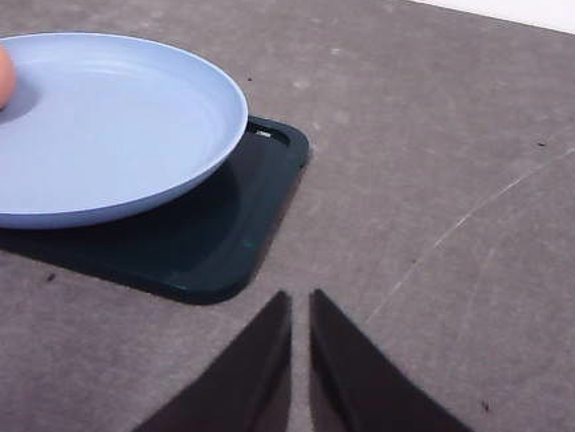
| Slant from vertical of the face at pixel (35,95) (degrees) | 80 degrees |
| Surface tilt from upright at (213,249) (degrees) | 87 degrees |
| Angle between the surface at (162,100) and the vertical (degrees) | 73 degrees |
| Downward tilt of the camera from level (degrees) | 38 degrees |
